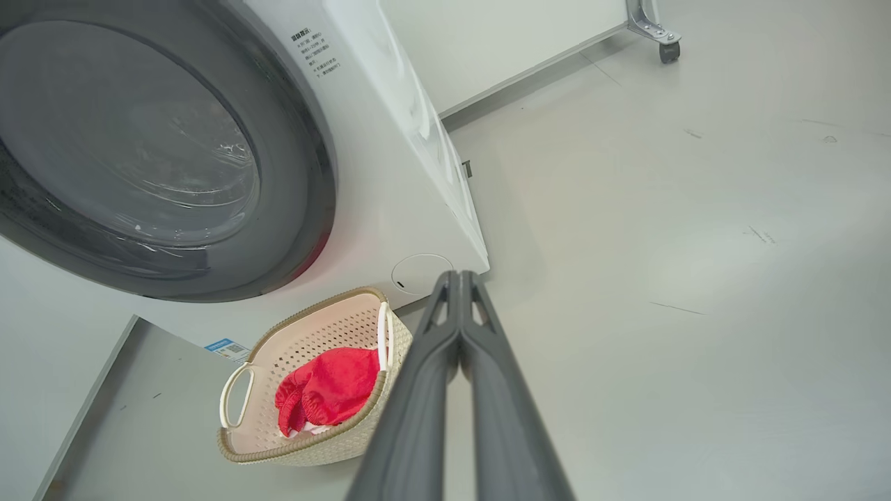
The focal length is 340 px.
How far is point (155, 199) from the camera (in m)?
0.467
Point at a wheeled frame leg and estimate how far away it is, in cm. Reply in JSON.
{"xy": [648, 28], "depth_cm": 80.2}
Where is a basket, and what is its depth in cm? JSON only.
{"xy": [342, 322], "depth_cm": 58.3}
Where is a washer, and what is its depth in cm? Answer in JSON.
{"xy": [233, 176], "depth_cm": 44.6}
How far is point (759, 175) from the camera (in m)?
0.510
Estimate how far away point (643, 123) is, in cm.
69.9
